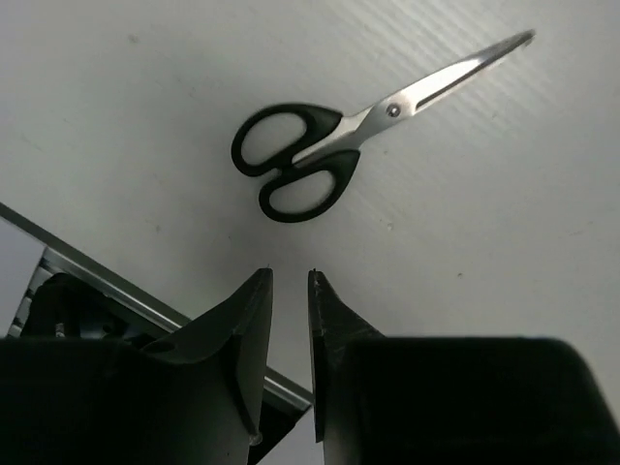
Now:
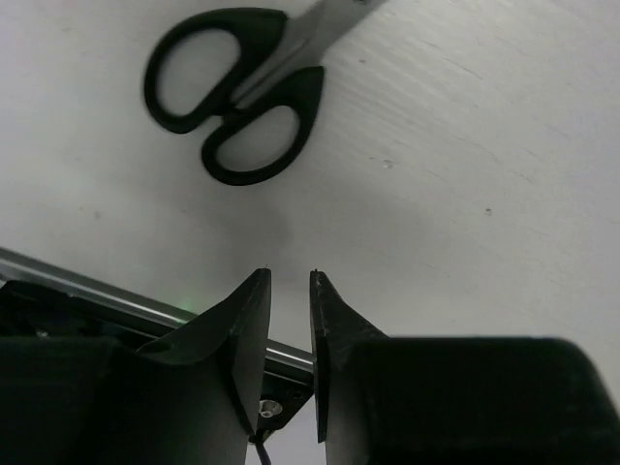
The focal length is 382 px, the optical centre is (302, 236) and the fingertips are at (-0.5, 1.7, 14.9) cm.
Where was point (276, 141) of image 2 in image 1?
[315, 195]
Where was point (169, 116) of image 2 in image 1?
[245, 164]
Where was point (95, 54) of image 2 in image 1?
[207, 113]
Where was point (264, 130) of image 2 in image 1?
[309, 185]
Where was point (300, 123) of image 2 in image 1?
[335, 186]
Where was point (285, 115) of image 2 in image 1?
[326, 178]
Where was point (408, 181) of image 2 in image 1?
[404, 242]
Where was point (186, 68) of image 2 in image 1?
[266, 135]
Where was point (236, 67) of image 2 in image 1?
[300, 140]
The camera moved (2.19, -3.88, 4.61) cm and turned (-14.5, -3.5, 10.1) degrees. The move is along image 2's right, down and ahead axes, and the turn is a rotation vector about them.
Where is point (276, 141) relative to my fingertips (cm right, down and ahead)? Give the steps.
Same point in image 1: (315, 195)
Lens distortion: small
Corrected for the turn = (315, 195) rotated by (14.5, 3.5, -10.1) degrees = (323, 88)
Shift in y = 88 - 141 = -53 px
Pixels from centre = 88 - 236 = -148 px
Depth = (focal length * move down - pixels from centre * move ahead) / shift = (382 * (-3.88) - (-148) * 4.61) / (-53) = (-1482.16 - (-682.28)) / (-53) = -799.88 / (-53) = 15.1 cm
Right of the camera = (x - centre x) * depth / focal length = (276 - 302) * 15.1 / 382 = -1.0 cm
Down from the camera = (y - centre y) * depth / focal length = (141 - 236) * 15.1 / 382 = -3.8 cm
Offset = (right, down, depth) - fingertips = (-1.0, -3.8, 15.1) - (-0.5, 1.7, 14.9) = (-0.5, -5.5, 0.2) cm
Would the fingertips close on that exact spot? no
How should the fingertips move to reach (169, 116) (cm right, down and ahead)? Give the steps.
Same point in image 1: (245, 164)
Lens distortion: small
Corrected for the turn = (245, 164) rotated by (14.5, 3.5, -10.1) degrees = (244, 68)
Shift in x = 244 - 169 = 75 px
Pixels from centre = 244 - 302 = -58 px
Depth = (focal length * move right - pixels from centre * move ahead) / shift = (382 * 2.19 - (-58) * 4.61) / 75 = (836.58 - (-267.38)) / 75 = 1103.96 / 75 = 14.7 cm
Right of the camera = (x - centre x) * depth / focal length = (169 - 302) * 14.7 / 382 = -5.1 cm
Down from the camera = (y - centre y) * depth / focal length = (116 - 236) * 14.7 / 382 = -4.6 cm
Offset = (right, down, depth) - fingertips = (-5.1, -4.6, 14.7) - (-0.5, 1.7, 14.9) = (-4.6, -6.3, -0.2) cm
Would the fingertips close on that exact spot? no
